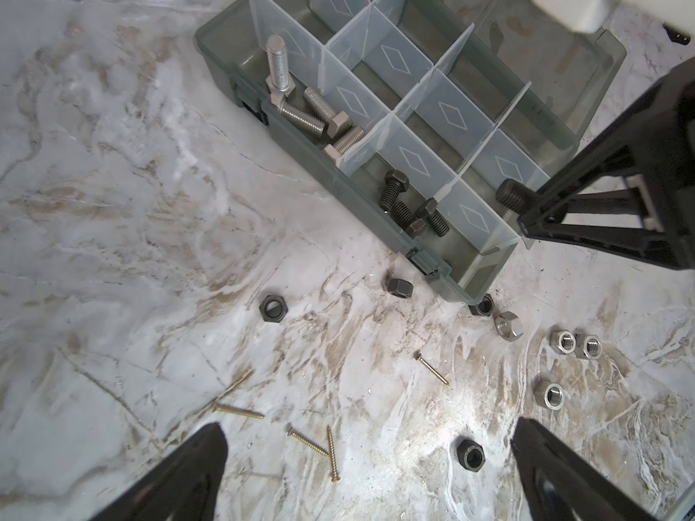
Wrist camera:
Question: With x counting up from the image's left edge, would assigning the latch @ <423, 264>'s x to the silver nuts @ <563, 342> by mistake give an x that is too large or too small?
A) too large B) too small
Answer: B

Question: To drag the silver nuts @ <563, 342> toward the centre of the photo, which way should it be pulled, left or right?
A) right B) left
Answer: B

